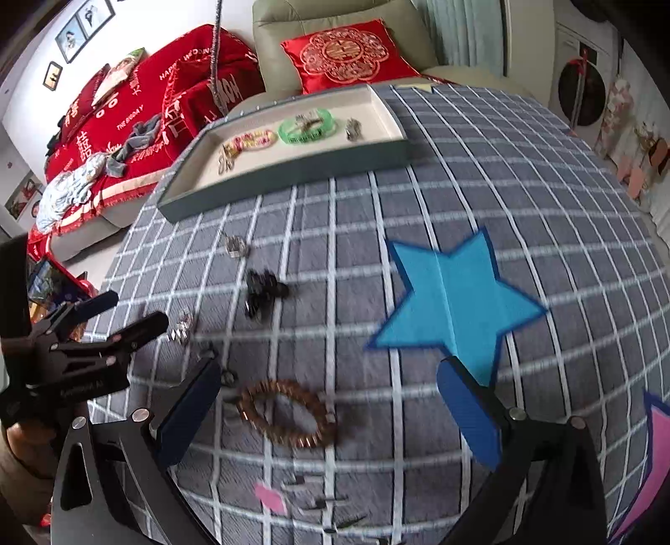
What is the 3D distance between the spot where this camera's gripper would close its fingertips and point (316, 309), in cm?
5.2

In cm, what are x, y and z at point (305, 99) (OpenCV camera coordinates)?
(-3.5, -29.6, 33.0)

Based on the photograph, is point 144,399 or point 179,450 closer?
point 179,450

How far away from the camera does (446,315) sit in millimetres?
152

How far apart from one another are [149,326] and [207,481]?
0.384 feet

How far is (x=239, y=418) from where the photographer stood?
0.482 ft

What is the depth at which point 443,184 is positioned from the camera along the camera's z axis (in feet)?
0.689

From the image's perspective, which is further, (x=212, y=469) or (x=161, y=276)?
(x=161, y=276)

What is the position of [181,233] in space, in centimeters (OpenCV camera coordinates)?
(-17.1, -6.1, 26.2)

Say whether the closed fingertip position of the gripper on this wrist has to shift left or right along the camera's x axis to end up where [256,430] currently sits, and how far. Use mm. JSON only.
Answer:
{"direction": "left", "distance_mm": 46}

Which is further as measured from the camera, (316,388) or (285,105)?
(285,105)

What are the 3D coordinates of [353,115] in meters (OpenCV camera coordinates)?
(0.037, -0.249, 0.316)

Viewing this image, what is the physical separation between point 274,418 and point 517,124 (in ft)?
1.545

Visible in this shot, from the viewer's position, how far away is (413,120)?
0.933 ft

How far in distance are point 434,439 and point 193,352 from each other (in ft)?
0.591

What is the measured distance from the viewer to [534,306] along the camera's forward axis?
0.451 ft

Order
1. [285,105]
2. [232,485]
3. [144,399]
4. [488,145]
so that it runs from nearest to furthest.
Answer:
[232,485]
[144,399]
[488,145]
[285,105]

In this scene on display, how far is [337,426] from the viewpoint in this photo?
133 mm

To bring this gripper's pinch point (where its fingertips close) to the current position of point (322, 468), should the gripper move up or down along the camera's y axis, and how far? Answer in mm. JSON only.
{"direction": "down", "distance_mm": 69}

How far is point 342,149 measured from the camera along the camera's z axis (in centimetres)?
21.3

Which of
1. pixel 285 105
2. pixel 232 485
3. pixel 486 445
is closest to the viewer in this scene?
pixel 486 445

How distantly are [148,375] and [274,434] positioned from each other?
0.139 meters

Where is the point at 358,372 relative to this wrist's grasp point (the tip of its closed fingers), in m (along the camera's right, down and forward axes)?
(0.017, 0.015, 0.019)

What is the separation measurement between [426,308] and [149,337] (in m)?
0.190

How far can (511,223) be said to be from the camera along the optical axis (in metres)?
0.174

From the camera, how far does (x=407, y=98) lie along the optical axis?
0.331m

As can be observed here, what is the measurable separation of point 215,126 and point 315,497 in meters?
0.501
